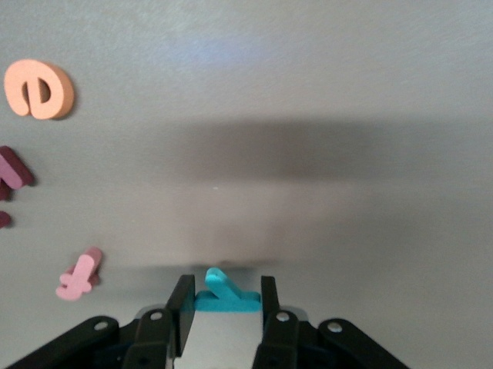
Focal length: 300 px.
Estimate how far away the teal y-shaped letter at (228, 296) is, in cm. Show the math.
Actual span ≈ 1.8 cm
Edge pixels: (228, 277), (228, 312)
Apparent span = 312 - 277 = 35 px
Depth = focal length * actual span / apparent span = 300 * 1.8 / 35 = 15.4 cm
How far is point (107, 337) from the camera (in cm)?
10.4
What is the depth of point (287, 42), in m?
0.133
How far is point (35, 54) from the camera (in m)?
0.135
